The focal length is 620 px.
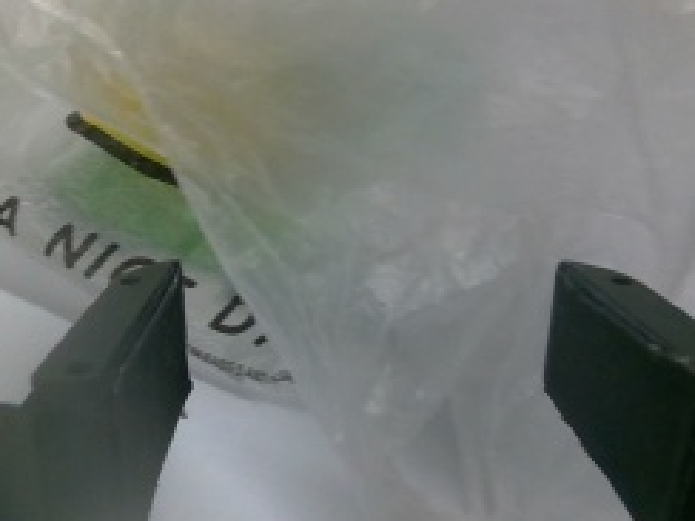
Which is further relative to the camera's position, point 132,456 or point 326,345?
point 326,345

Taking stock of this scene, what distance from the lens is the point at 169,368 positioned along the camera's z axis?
3.55 inches

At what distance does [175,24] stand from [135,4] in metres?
0.013

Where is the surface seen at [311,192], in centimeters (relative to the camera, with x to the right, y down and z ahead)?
(-1.0, -1.9, 17.7)

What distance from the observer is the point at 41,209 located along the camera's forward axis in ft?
0.680

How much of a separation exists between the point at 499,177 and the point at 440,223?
2.3 centimetres

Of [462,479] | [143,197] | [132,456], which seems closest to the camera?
[132,456]

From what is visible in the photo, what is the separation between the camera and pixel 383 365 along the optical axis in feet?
0.566

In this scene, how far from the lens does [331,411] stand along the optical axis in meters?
0.171

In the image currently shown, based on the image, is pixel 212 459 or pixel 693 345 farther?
pixel 212 459

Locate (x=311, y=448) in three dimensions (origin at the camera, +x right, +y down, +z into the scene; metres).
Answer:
(-0.011, 0.055, 0.180)

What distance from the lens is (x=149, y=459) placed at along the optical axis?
0.080m

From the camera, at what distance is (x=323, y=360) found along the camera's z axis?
174mm

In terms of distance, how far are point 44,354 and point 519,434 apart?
15.7cm

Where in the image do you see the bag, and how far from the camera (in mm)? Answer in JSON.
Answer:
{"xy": [394, 351], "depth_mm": 174}

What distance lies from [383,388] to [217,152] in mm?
81

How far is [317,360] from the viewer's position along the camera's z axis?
174mm

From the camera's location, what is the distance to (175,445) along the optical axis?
0.184 meters
